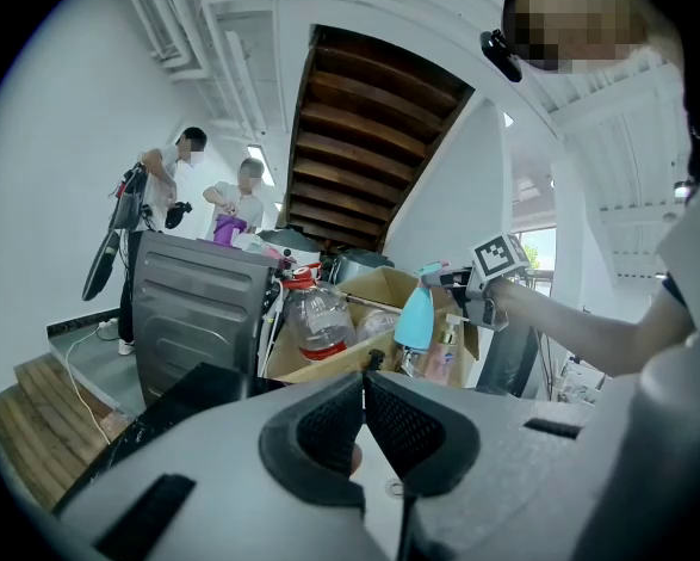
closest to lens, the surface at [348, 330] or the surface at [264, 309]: The surface at [264, 309]
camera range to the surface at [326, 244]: 2289 mm
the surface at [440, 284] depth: 321 mm
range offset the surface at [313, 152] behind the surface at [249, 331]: 993 mm
